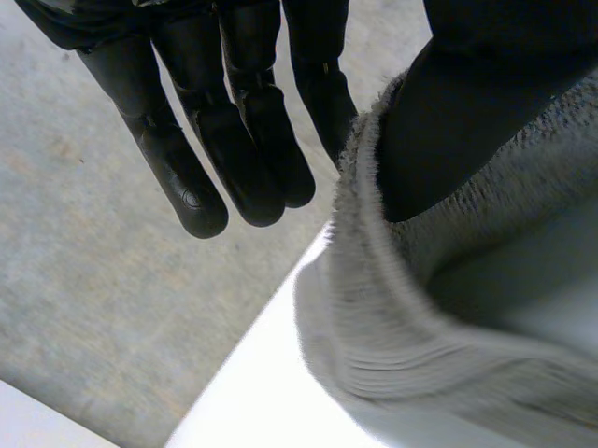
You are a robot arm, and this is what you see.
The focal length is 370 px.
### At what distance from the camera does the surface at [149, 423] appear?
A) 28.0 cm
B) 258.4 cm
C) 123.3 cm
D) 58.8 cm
D) 58.8 cm

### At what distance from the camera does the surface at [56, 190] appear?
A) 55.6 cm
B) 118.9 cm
A) 55.6 cm

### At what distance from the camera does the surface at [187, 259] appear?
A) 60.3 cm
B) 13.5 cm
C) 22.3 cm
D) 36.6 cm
A) 60.3 cm

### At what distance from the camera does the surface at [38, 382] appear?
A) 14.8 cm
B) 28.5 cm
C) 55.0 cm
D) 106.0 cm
C) 55.0 cm

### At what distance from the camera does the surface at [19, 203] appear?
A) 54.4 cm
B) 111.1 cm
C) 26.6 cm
A) 54.4 cm

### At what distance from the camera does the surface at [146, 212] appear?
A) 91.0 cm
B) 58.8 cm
B) 58.8 cm

